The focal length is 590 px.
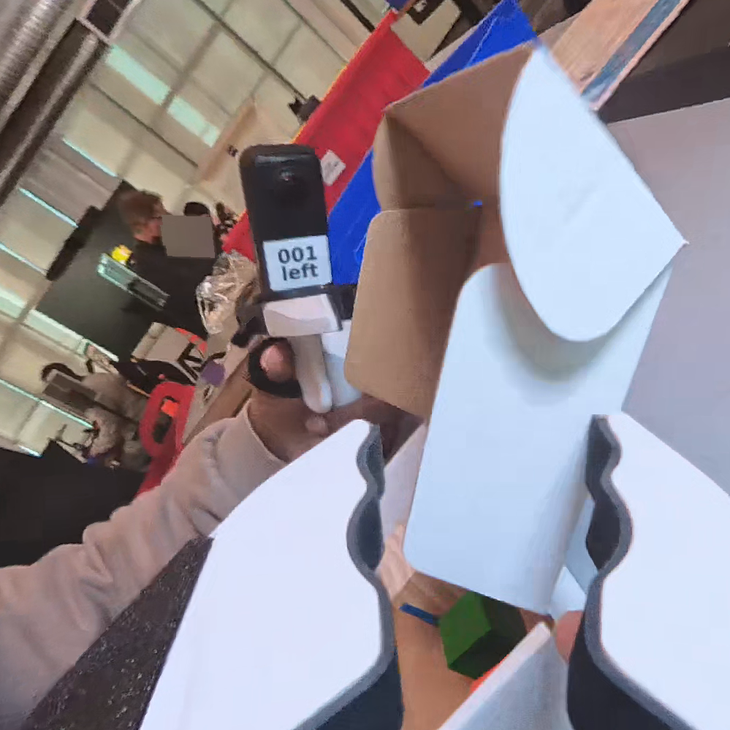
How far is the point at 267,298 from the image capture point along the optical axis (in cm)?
37.4

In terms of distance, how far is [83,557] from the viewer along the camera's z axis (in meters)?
0.499

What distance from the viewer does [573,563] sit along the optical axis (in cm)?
15.9

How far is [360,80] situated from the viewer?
0.952m

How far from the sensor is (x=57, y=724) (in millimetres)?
68

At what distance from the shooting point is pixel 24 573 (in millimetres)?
501

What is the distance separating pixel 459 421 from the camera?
0.124 meters

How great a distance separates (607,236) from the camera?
0.117 meters

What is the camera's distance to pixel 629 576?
75 mm
